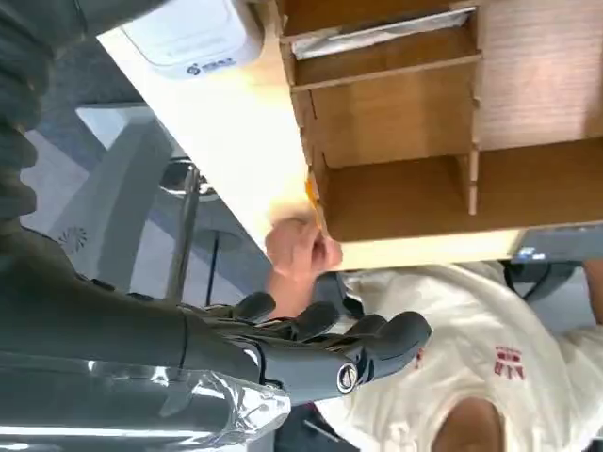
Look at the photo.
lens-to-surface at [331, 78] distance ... 21 cm.
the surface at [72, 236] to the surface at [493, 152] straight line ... 126 cm.
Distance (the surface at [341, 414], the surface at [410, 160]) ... 64 cm.
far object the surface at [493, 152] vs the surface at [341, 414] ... The surface at [341, 414].
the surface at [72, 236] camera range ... 123 cm.
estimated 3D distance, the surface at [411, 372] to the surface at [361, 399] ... 11 cm.
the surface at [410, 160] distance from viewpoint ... 29 cm.
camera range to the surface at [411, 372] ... 78 cm.
